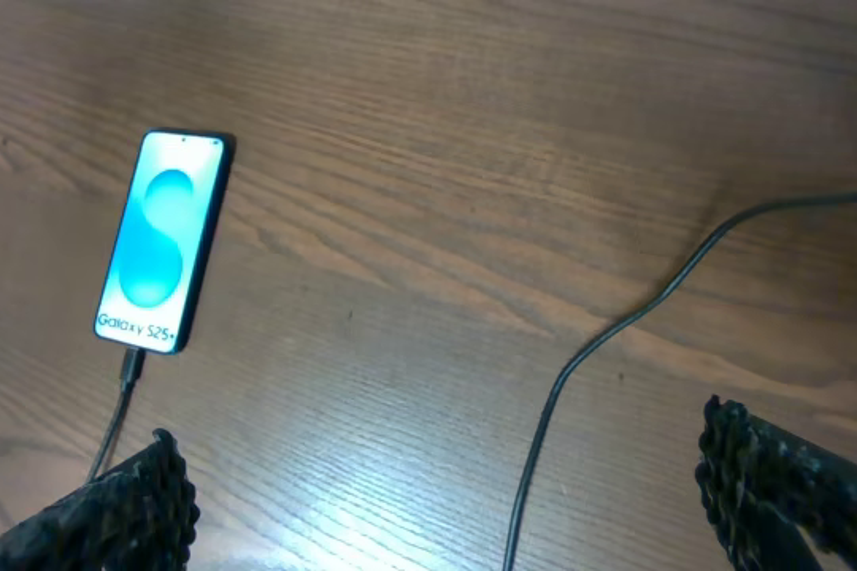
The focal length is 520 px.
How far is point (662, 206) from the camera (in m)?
0.30
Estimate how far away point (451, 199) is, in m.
0.33
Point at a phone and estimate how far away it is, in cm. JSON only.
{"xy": [186, 157], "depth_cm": 36.7}
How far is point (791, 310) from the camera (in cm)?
27.6
